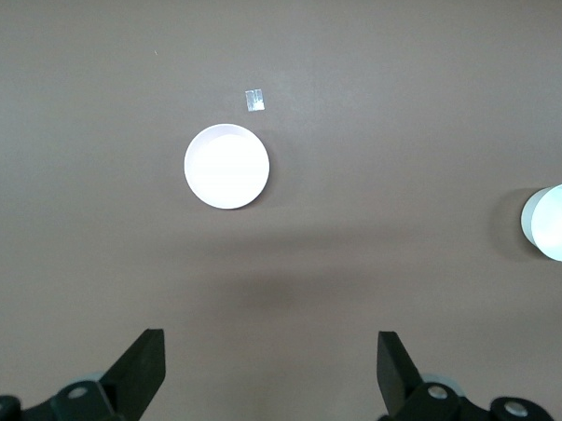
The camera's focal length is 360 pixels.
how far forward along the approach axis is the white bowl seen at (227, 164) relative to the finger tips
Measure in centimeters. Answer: 39.1 cm
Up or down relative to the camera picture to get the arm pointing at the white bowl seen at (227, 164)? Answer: up
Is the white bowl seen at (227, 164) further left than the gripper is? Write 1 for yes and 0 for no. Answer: 1
